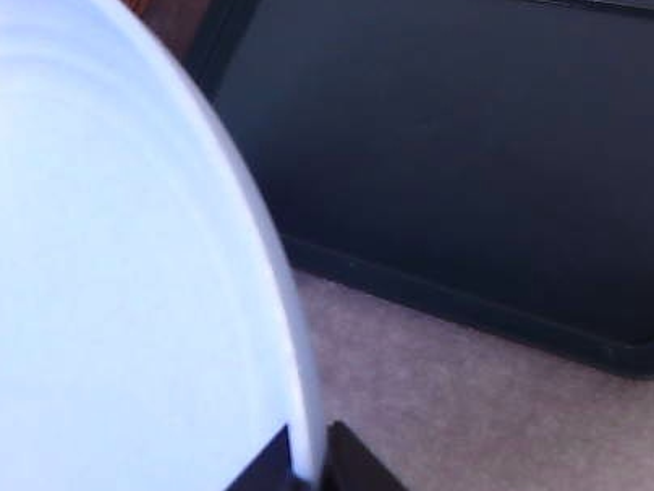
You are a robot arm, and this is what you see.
Query: Checking: how far is the spot at pixel column 501, row 143 from my camera right now? I need it in cm.
Result: 31.9 cm
Query: Measure how far the spot at pixel column 489, row 480 and the spot at pixel column 509, row 107 are from each other. I need it in cm.
Result: 15.7 cm
Query: How long would a straight line from the spot at pixel column 295, row 157 to the spot at pixel column 501, row 143 be? I need it in cm.
Result: 9.5 cm
Query: Is the spot at pixel column 413, row 34 nearer than 15 cm to the camera or not? True or false?
Result: False
Query: What's the camera's distance to the spot at pixel column 509, row 107? I need it in cm.
Result: 32.3 cm
Query: What's the distance between the spot at pixel column 301, row 417 and the spot at pixel column 413, row 146? I need it in cm.
Result: 24.3 cm
